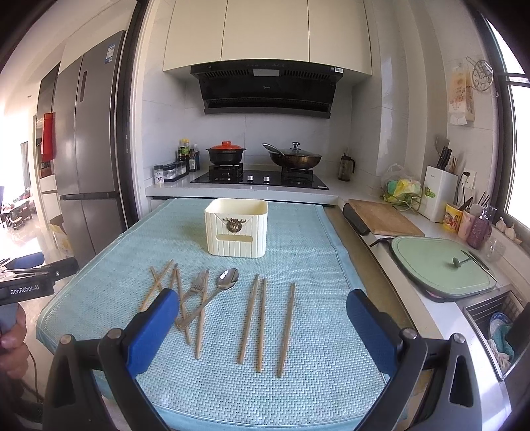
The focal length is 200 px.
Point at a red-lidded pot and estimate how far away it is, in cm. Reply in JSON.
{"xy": [226, 154], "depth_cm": 110.7}
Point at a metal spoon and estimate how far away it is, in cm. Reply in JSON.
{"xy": [222, 285], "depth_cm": 42.1}
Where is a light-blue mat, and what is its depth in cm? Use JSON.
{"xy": [315, 232], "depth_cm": 69.2}
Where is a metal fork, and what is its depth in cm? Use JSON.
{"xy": [195, 288], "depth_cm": 41.4}
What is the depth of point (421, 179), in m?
0.75
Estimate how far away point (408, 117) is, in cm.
76.1
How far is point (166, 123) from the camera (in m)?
1.07
